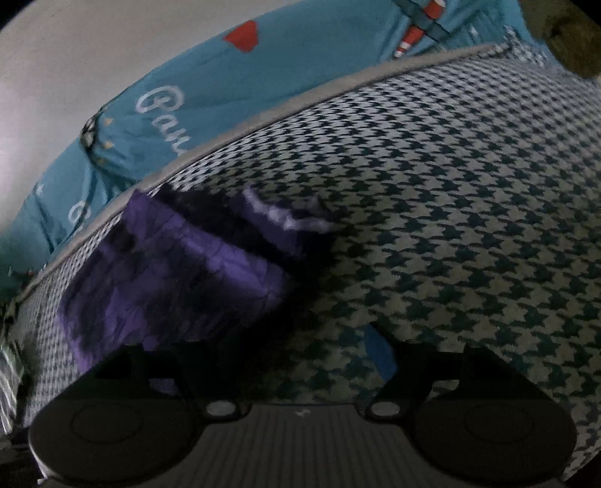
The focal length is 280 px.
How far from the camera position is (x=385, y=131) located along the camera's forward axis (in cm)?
28.3

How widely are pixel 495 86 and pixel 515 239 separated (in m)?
0.274

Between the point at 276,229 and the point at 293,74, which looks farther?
the point at 293,74

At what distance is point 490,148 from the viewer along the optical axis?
0.216m

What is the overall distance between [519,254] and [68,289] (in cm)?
43.7

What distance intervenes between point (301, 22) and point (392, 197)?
0.344m

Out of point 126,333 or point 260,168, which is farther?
point 260,168

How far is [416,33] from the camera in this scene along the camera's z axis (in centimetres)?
33.5

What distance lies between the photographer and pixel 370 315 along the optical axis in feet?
0.600

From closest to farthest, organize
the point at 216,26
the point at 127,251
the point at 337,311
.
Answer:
1. the point at 337,311
2. the point at 127,251
3. the point at 216,26

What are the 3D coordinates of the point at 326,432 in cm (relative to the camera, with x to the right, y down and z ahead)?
(0.5, 3.5, 4.9)

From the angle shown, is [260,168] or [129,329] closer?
[129,329]

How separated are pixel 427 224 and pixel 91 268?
13.40 inches

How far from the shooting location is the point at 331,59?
0.363m

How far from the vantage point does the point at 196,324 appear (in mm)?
187

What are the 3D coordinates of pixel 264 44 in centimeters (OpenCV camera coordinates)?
(-5.8, -33.7, 34.1)

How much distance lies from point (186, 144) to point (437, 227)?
0.404 meters

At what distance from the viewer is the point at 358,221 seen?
0.757ft

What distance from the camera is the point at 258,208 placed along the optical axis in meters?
0.231

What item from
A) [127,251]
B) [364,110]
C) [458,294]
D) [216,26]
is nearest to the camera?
[458,294]

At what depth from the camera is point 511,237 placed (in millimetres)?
164

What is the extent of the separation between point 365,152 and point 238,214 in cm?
14.5

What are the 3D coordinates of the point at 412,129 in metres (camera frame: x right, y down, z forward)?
(0.123, -0.145, 0.269)
